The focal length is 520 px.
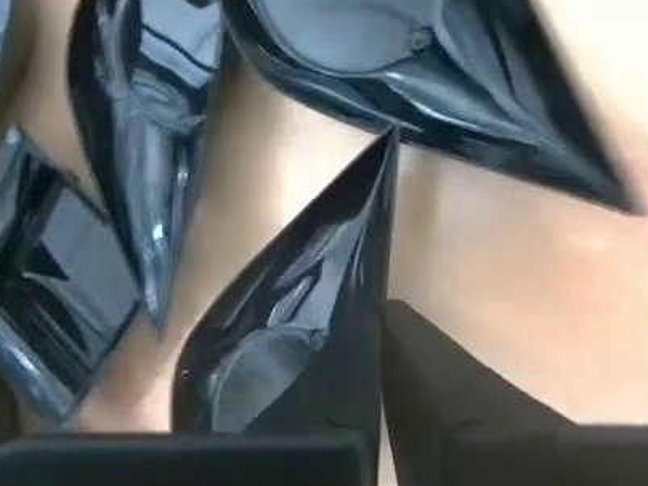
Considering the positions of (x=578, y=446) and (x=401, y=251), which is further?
(x=401, y=251)

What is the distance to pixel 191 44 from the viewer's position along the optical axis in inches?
4.60

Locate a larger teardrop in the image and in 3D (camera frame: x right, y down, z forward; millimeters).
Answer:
(382,39), at (12, -40, 103)

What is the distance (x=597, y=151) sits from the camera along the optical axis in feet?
0.311

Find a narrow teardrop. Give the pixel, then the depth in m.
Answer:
[151, 103], 0.119 m

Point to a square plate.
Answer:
[47, 289]

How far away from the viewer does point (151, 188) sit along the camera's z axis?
0.120m

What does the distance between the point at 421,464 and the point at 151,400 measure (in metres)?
0.095

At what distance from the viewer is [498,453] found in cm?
5.0

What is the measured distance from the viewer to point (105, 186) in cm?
12.4

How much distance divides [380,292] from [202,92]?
0.196 feet

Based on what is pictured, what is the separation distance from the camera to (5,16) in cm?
13.5

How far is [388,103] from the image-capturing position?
0.104 meters

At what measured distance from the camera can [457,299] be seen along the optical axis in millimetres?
109

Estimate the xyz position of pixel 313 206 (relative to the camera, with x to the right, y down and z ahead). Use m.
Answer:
(-0.002, -0.007, 0.106)

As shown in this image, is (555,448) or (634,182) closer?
(555,448)

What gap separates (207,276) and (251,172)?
30mm

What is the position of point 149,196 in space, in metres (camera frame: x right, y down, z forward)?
(-0.040, -0.011, 0.120)

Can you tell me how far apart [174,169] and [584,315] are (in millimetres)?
92
